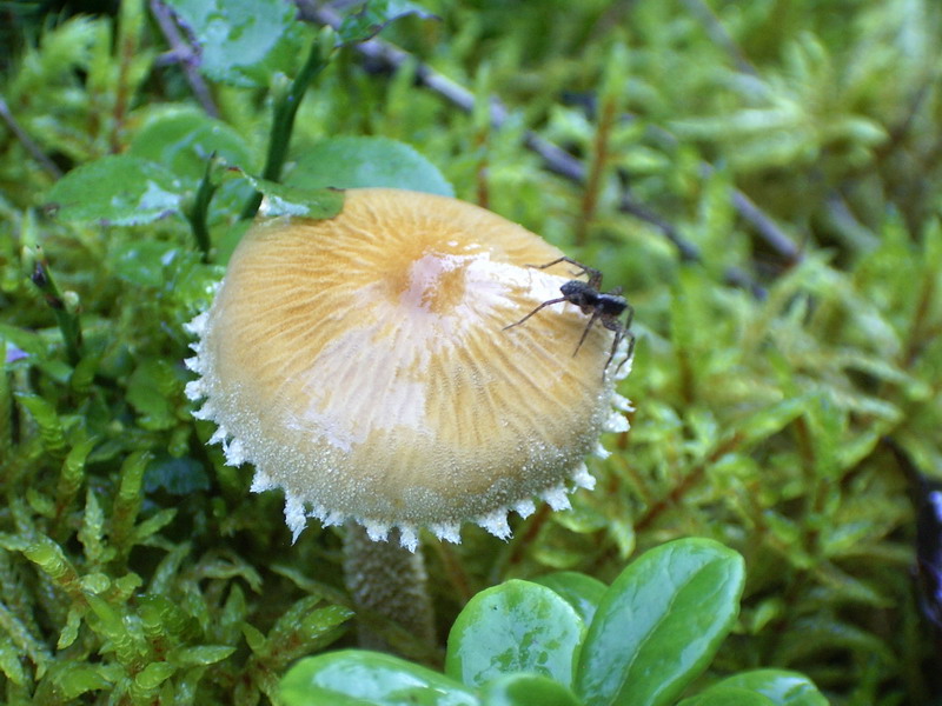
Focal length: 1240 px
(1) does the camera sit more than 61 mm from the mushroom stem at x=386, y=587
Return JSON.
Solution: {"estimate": true}
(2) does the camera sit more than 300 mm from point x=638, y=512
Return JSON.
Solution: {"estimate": false}
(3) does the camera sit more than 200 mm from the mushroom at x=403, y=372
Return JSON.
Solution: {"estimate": false}
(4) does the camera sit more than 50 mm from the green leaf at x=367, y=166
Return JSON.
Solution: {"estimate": true}
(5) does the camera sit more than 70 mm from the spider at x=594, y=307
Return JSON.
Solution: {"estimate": true}
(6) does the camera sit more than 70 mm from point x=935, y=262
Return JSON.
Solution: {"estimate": true}
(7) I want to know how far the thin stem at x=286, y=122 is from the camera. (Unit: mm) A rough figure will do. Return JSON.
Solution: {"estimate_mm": 119}
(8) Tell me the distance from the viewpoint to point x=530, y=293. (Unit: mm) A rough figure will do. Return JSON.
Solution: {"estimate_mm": 109}
